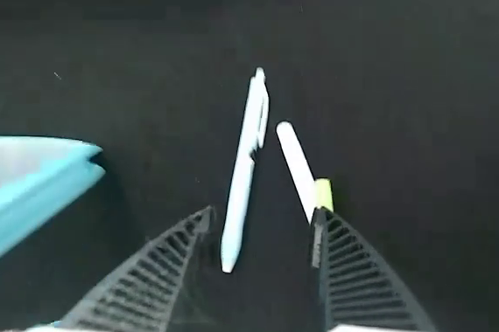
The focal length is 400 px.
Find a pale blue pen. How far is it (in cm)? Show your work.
Location: (255, 120)
Opposite edges: (226, 271), (264, 73)
Size in the image = sqrt((264 - 226)**2 + (271 - 73)**2) = 202 px
True size ~ 14.1 cm
Distance from the camera = focal length * true size / size in the image = 400 * 14.1 / 202 = 27.9 cm
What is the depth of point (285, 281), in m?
0.23
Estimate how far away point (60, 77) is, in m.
0.29
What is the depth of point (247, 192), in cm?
25.3
